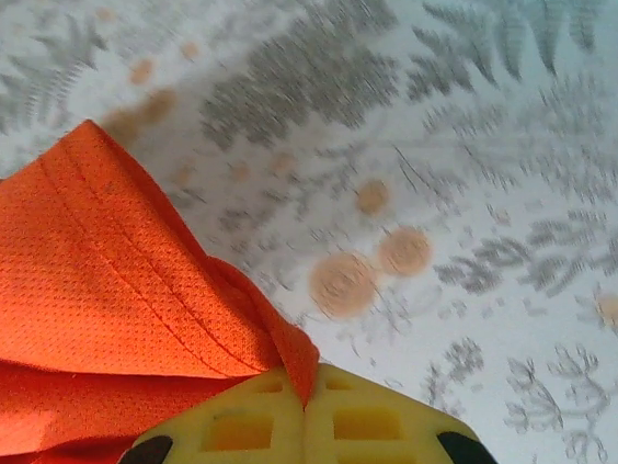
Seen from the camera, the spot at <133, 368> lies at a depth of 9cm.
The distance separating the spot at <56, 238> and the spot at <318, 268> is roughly 18cm.
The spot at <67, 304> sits 9cm from the camera.
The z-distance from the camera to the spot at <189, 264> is 9cm.
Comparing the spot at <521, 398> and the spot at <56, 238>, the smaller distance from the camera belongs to the spot at <56, 238>.
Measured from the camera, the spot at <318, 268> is 26cm away.
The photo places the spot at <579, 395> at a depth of 21cm.
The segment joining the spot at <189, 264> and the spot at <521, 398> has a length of 20cm.
